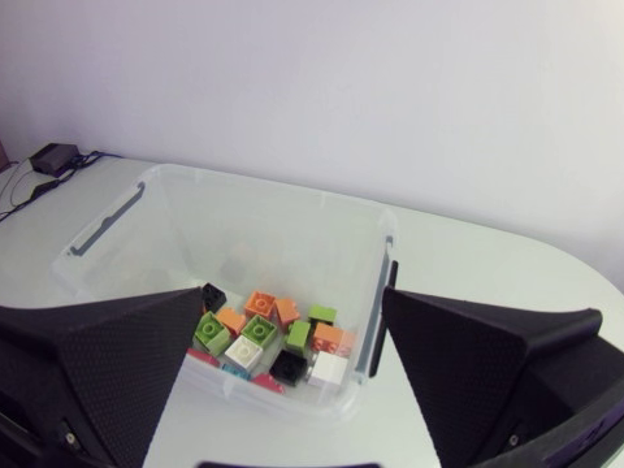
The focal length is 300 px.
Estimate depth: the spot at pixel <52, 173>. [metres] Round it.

Approximately 0.65 meters.

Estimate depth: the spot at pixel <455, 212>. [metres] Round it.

Approximately 0.53 meters.

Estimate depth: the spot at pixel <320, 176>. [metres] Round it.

Approximately 0.57 meters.

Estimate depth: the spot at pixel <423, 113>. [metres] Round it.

Approximately 0.43 meters.

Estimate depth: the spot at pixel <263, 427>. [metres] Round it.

Approximately 0.27 meters.

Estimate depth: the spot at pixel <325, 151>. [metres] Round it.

Approximately 0.53 meters.

